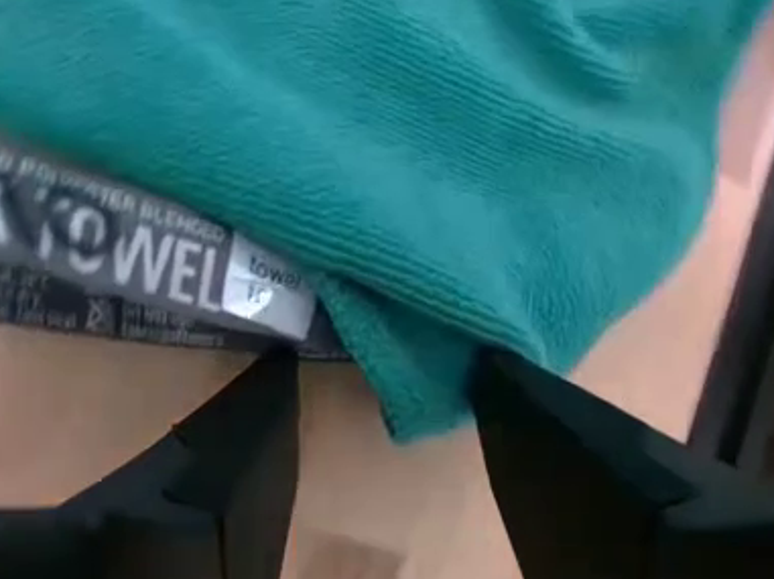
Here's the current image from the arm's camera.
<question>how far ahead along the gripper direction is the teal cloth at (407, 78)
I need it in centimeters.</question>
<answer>2.1 cm</answer>
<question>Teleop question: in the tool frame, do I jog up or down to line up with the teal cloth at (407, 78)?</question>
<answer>up</answer>
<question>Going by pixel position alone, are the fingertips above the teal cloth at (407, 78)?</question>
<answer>no</answer>
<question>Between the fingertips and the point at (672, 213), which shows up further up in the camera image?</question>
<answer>the point at (672, 213)</answer>
